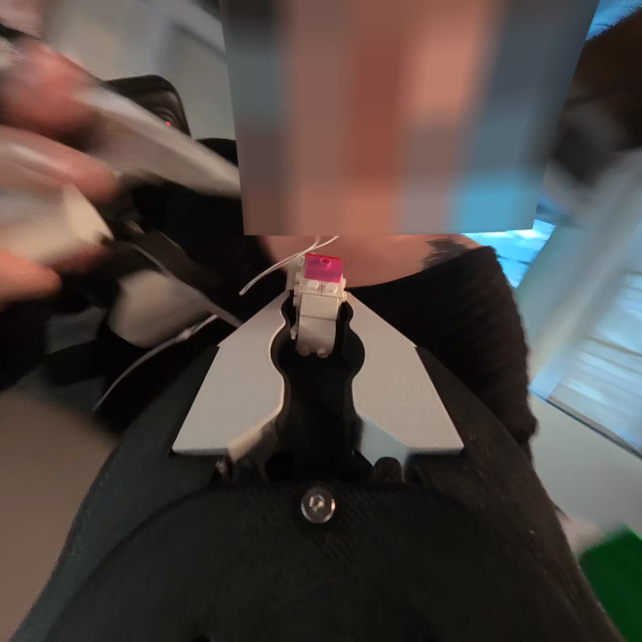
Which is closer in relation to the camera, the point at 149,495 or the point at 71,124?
the point at 149,495

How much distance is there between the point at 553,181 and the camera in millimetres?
2425

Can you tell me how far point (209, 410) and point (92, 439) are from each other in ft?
0.705

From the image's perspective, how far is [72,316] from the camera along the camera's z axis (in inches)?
9.91

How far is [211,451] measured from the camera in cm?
6.3

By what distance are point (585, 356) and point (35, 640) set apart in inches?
142.11

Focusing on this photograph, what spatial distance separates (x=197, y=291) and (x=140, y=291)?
0.100 ft

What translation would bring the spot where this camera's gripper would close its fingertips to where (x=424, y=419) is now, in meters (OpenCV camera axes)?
(0.027, 0.041, -0.082)

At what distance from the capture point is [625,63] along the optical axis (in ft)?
6.553

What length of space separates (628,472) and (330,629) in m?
3.192

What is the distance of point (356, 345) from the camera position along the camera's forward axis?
101mm

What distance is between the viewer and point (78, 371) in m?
0.257

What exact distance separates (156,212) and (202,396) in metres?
0.267

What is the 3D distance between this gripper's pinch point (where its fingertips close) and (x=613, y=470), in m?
3.163

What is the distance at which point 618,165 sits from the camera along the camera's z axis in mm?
2480

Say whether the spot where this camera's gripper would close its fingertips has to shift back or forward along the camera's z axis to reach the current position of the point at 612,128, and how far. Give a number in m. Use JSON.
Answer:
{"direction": "forward", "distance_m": 2.225}

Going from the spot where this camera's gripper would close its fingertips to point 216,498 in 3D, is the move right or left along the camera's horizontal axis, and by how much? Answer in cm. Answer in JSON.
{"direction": "left", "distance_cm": 2.0}

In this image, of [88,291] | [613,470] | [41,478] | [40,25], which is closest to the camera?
[88,291]

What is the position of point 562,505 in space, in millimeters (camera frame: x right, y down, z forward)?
(1953, 1493, 2177)

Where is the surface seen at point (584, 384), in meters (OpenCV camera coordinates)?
(2.445, 0.588, 2.501)

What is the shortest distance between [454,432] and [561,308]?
3501mm

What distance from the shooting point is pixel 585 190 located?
255.0 cm

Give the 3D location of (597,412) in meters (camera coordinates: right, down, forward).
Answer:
(2.413, 0.795, 2.349)

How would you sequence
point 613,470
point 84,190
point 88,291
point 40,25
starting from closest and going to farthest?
point 84,190 < point 88,291 < point 40,25 < point 613,470

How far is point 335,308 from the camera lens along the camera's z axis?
0.116m

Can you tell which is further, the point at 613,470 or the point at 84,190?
the point at 613,470

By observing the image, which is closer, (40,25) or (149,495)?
(149,495)
